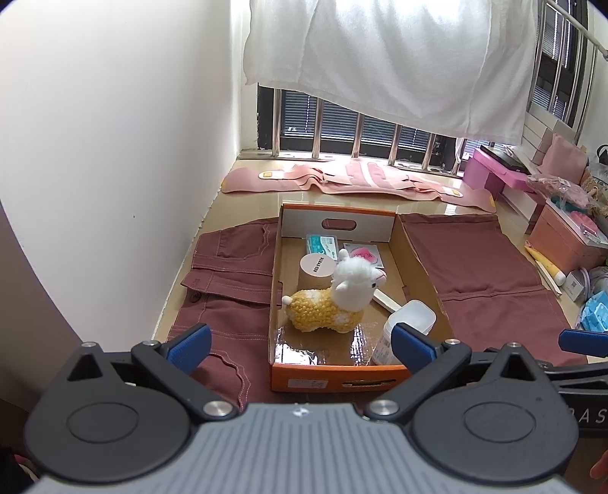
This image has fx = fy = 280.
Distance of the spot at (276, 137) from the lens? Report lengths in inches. 33.9
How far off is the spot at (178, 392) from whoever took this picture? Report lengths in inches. 2.5
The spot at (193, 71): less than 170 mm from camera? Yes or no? No
